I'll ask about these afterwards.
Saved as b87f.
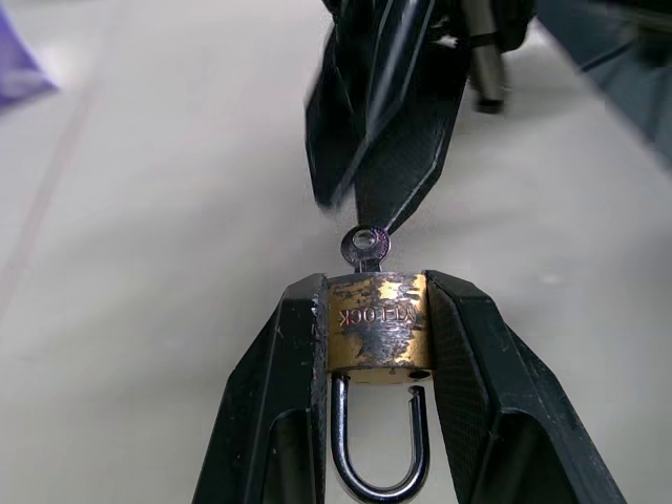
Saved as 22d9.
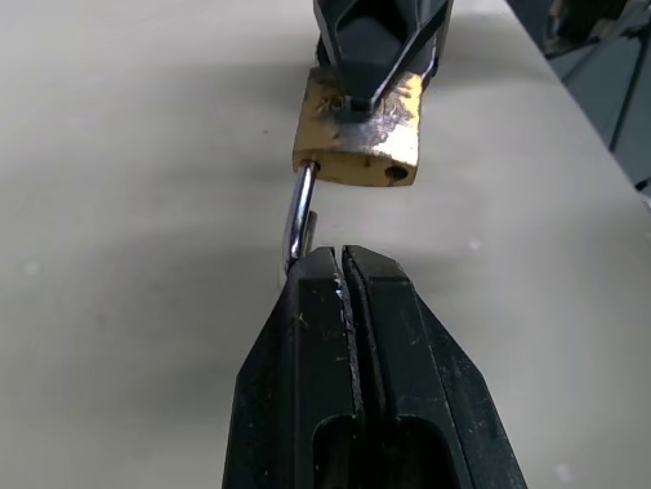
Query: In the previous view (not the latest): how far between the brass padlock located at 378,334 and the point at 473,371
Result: 2.6 cm
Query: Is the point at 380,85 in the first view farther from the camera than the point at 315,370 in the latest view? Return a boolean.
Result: true
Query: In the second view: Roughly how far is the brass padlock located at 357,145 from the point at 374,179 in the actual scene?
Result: 1.0 cm
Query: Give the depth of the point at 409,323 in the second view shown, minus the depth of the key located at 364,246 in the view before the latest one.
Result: -3.2 cm
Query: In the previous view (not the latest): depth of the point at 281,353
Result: 6.6 cm
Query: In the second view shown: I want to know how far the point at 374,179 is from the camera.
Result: 10.5 cm
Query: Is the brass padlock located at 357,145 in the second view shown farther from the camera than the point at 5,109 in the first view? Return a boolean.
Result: false
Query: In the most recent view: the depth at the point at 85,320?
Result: 17.9 cm
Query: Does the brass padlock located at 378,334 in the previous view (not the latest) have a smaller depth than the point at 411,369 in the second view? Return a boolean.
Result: false
